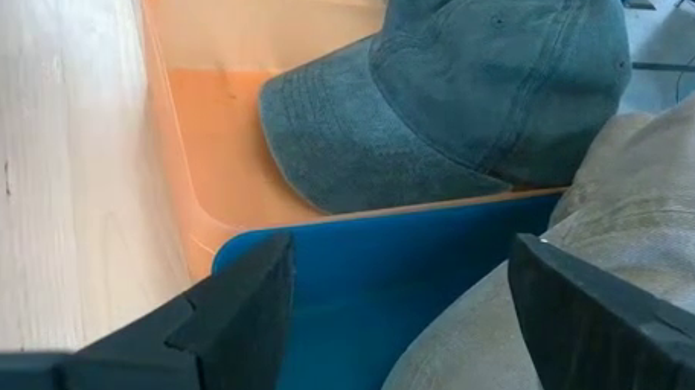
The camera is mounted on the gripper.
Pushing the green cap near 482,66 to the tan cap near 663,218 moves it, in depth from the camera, closer
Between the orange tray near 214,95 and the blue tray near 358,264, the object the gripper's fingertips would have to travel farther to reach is the orange tray.
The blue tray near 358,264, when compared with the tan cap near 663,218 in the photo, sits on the left.
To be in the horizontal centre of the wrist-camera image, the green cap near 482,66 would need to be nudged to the left.
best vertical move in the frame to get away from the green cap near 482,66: down
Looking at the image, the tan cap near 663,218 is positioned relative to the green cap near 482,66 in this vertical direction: down.
